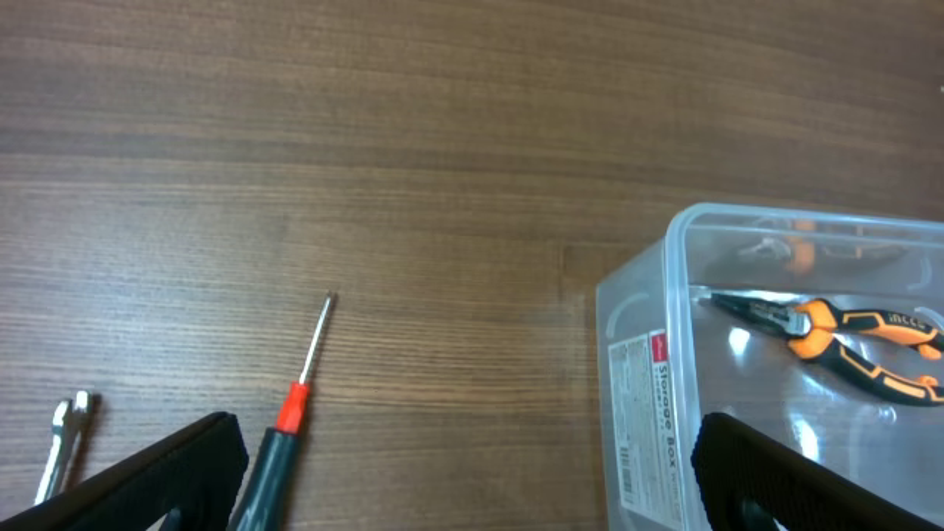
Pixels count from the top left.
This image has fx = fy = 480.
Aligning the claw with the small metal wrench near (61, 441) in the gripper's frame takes one hundred eighty-seven millimetres to the left and ninety-five millimetres down.
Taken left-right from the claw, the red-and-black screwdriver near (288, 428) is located eighty-eight millimetres to the left.
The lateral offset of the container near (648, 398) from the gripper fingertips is seventy-eight millimetres to the right.
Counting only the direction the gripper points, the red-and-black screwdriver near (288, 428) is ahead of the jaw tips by one hundred millimetres.
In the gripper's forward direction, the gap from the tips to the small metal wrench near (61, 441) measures eighty-eight millimetres.
